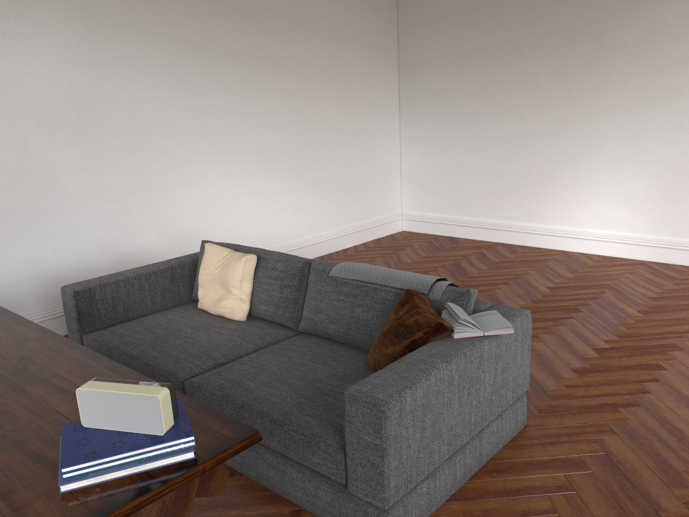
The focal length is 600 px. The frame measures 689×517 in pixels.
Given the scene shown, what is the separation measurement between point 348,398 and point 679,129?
501cm

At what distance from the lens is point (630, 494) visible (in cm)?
258

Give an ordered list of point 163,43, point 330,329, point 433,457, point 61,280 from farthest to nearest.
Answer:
point 163,43, point 61,280, point 330,329, point 433,457

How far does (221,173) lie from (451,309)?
3600 mm

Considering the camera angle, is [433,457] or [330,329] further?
[330,329]

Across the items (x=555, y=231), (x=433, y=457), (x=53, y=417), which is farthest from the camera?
(x=555, y=231)

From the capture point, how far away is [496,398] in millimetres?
2840

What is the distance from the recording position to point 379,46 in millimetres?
7228

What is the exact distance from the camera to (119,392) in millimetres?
1672

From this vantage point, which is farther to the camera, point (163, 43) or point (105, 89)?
point (163, 43)

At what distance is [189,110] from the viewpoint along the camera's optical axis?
17.7 ft

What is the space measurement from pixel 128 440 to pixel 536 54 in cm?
610

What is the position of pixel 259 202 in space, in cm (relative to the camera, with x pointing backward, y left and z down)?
(-616, 88, -71)

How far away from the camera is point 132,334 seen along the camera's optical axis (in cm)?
365

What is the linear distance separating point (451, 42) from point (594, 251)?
9.55ft

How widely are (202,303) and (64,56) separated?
7.35ft

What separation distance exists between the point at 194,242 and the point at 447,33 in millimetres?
3888

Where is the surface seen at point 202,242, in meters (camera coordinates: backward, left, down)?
(-4.33, 1.03, -0.21)

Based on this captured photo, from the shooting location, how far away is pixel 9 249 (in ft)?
14.5

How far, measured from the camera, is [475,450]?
275cm

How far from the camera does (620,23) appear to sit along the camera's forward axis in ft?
19.0

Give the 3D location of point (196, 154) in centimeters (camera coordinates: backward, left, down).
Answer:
(-551, 137, -108)

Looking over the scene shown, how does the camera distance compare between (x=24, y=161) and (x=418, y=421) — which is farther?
(x=24, y=161)
